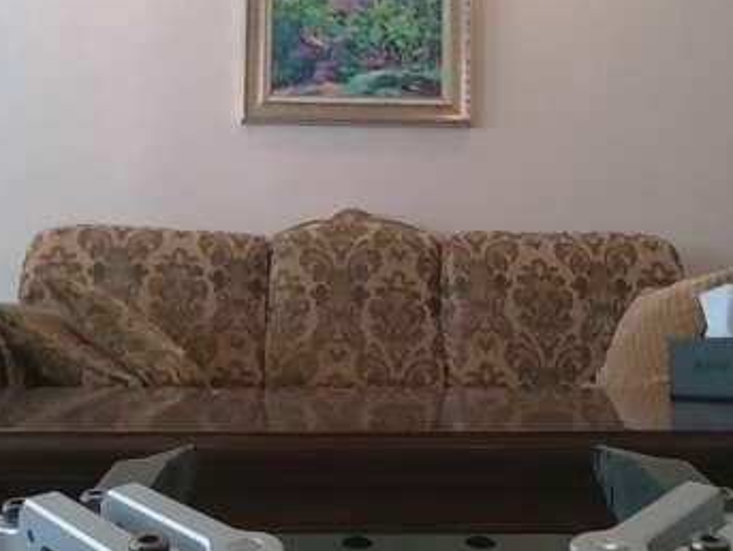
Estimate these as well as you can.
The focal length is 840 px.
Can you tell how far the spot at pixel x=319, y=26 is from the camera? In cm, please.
286.7
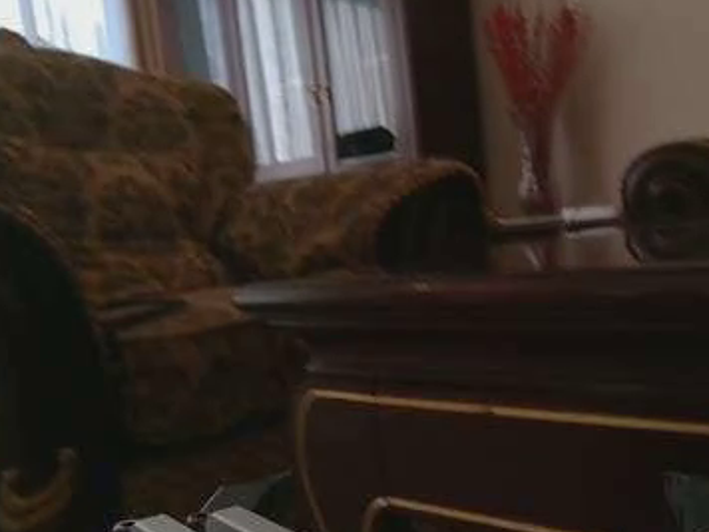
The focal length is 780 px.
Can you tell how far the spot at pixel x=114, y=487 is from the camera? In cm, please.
105.1
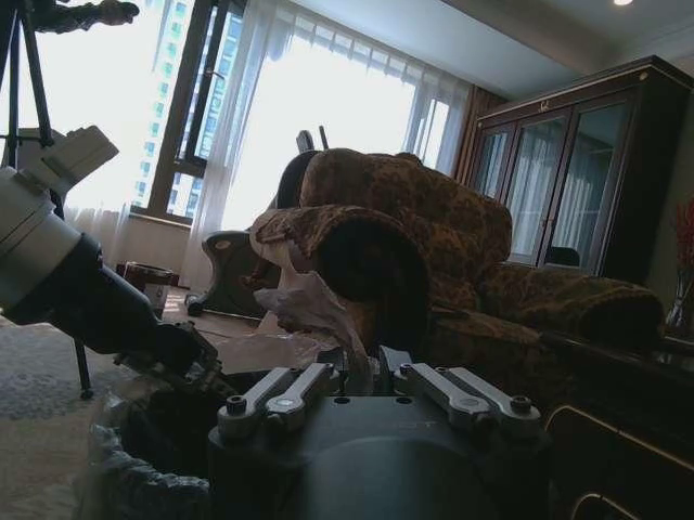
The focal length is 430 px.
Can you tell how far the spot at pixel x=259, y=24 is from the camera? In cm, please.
318.7
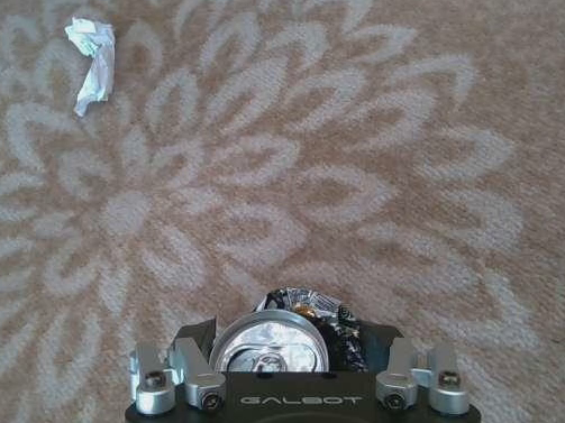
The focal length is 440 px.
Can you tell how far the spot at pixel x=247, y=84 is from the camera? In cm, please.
29.0
